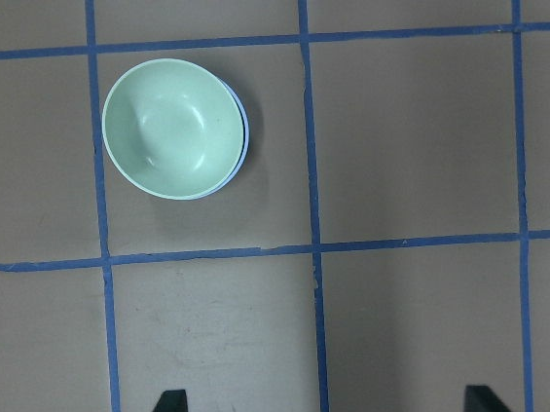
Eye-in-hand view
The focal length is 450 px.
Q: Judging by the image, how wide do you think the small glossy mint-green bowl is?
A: About 5.6 inches
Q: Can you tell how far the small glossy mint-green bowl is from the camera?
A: About 19.6 inches
